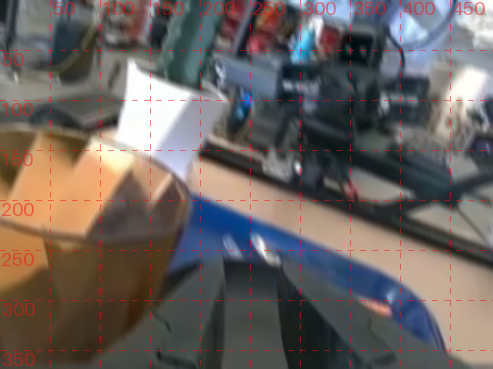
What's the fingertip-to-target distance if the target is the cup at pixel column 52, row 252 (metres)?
About 0.056 m

